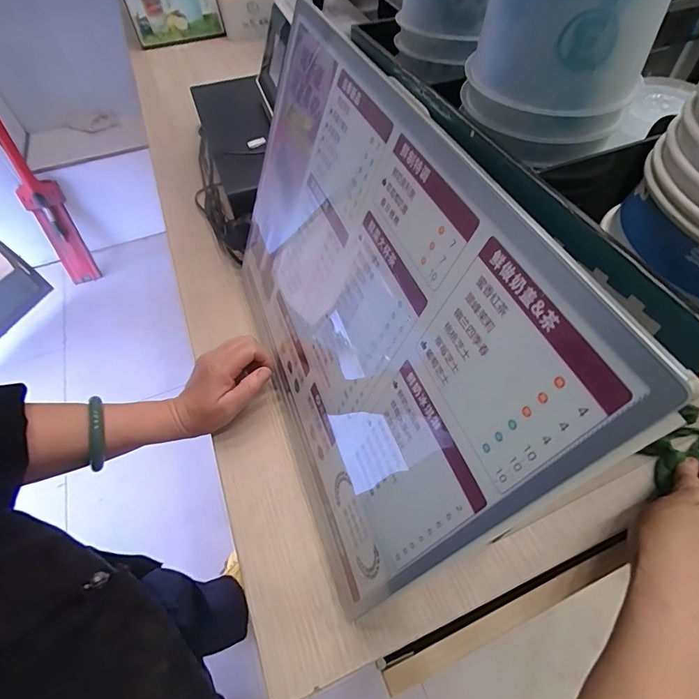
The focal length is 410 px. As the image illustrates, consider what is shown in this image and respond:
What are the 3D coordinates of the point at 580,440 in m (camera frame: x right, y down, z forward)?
(0.089, 0.035, 0.157)

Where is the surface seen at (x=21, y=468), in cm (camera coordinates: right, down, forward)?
(-26.5, 9.6, 34.5)

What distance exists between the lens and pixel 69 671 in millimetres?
216

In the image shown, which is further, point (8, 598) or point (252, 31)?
point (252, 31)

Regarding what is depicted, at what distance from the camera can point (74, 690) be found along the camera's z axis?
212 millimetres

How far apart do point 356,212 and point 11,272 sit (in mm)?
1683

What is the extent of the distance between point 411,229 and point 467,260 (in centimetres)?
5.1

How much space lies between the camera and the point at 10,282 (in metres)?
1.460

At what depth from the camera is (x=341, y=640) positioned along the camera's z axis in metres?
0.339

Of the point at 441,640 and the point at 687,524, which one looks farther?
the point at 441,640

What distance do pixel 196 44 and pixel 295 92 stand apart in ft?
3.015

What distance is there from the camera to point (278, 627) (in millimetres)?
348

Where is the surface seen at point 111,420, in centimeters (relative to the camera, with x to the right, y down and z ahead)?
(-22.5, 6.7, 40.2)

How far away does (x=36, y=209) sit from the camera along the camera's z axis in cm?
151.8

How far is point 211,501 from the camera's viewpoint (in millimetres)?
1194

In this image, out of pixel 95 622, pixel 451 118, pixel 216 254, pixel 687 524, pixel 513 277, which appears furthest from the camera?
pixel 216 254

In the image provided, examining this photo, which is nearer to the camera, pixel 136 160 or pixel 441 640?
pixel 441 640

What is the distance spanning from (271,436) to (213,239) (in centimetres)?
32.8

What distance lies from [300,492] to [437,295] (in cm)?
26.7

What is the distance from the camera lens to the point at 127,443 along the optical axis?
0.407m

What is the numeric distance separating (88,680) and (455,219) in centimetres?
30.3

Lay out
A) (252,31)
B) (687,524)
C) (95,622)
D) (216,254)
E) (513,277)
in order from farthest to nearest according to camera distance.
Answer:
(252,31) > (216,254) > (687,524) > (95,622) > (513,277)

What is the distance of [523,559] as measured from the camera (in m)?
0.369
